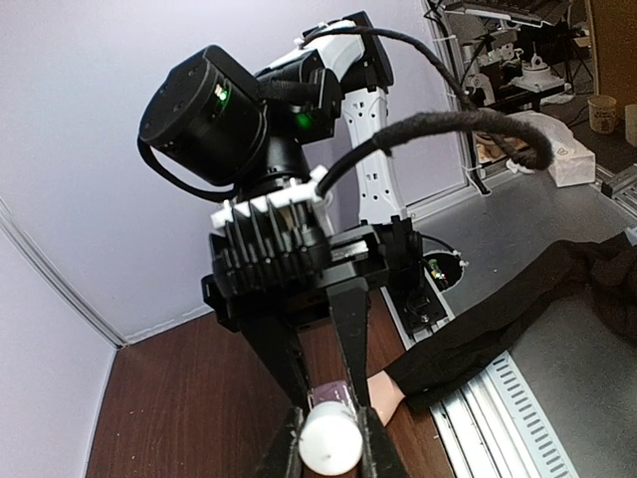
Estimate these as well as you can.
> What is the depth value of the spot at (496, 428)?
about 0.33 m
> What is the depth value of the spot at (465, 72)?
about 0.54 m
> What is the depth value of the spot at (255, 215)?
about 0.10 m
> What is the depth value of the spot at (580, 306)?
about 0.39 m
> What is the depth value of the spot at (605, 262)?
about 0.35 m
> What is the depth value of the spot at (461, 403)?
about 0.38 m
